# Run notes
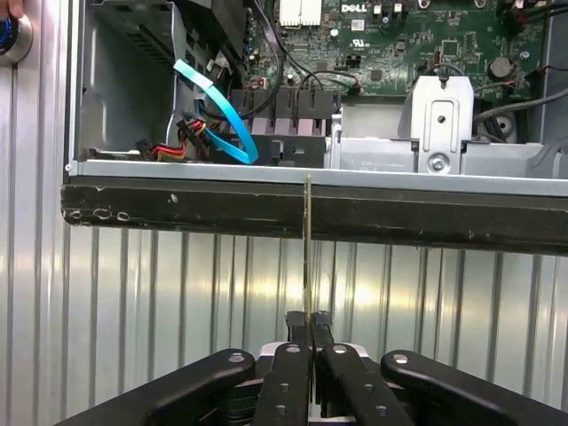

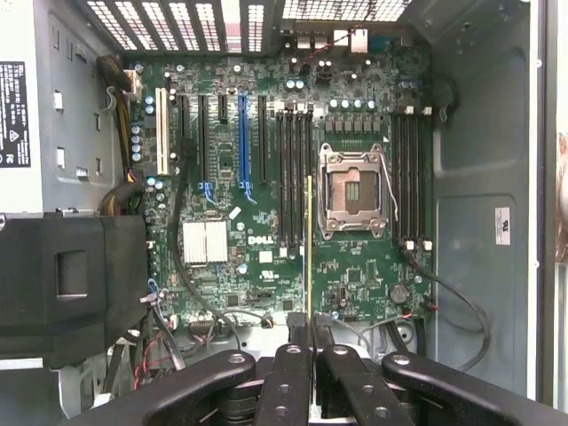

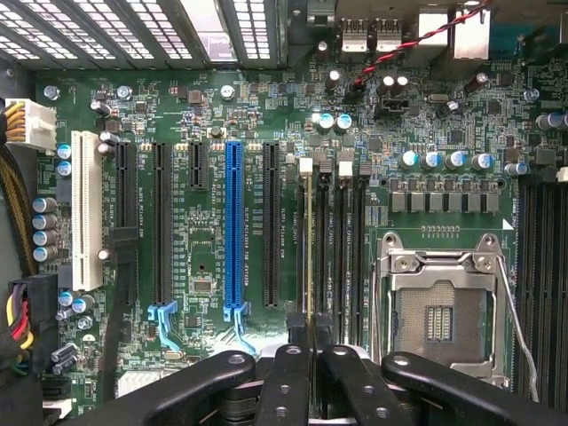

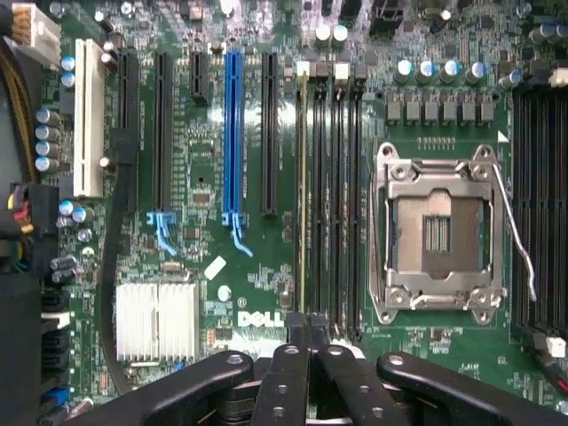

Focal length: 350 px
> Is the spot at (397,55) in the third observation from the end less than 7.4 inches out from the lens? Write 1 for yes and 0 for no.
0
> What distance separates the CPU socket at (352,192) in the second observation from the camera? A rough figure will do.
Somewhere near 15 inches.
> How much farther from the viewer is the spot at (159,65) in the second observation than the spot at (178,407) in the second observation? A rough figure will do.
11 inches farther.
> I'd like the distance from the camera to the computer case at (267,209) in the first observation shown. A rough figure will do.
The depth is 9 inches.
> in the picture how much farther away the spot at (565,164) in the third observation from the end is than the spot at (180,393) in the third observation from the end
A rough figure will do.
That's about 7 inches.
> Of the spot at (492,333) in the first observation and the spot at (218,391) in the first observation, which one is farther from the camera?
The spot at (492,333) in the first observation lies farther out.
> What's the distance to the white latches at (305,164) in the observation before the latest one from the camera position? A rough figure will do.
7 inches.
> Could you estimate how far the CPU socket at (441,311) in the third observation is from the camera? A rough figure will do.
Around 8 inches.
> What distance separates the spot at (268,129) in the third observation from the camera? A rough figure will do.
About 8 inches.
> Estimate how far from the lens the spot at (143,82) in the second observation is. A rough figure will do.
I'd say 14 inches.
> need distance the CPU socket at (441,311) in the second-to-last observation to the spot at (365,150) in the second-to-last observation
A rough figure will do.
Looks like 4 inches.
